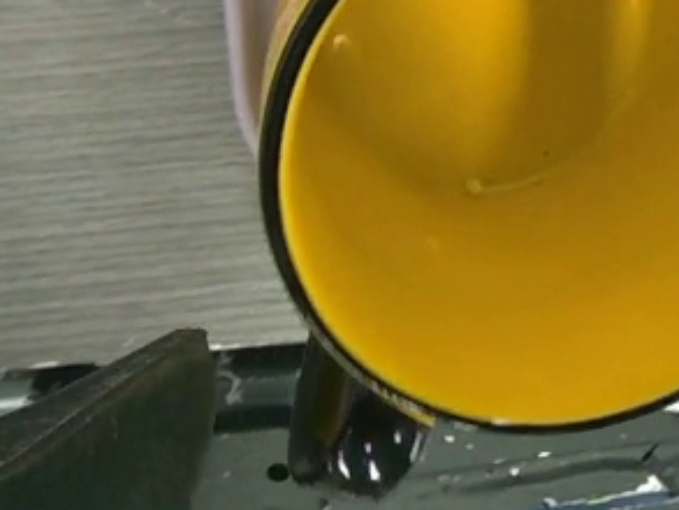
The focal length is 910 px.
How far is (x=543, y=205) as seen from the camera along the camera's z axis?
0.626ft

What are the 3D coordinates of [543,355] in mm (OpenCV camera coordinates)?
(34, 17, 149)

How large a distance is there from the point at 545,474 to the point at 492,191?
10.1 centimetres

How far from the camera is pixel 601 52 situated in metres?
0.189

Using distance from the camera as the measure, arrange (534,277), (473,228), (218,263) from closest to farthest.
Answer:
(534,277) < (473,228) < (218,263)

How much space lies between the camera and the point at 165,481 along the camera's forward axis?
133 millimetres

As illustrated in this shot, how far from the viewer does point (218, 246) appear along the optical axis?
22.3 cm

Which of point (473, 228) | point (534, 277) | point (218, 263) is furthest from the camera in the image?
point (218, 263)

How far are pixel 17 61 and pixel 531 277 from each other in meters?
0.116

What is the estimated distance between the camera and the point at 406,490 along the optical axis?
0.261 m

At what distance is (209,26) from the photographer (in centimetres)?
19.8

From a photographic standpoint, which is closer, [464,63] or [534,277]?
[534,277]

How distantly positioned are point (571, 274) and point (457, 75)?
0.179ft

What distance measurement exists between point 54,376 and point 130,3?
0.321ft

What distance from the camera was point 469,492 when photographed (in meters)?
0.262

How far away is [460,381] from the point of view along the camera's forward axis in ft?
0.466

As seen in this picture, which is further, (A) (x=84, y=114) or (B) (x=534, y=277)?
(A) (x=84, y=114)

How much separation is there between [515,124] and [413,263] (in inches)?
1.89

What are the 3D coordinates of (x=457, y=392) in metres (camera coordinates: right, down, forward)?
(0.018, 0.021, 0.139)

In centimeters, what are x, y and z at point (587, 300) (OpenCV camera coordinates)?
(4.4, 0.8, 15.8)

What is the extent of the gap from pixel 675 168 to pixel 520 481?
128 millimetres

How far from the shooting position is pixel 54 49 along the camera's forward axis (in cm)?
20.1
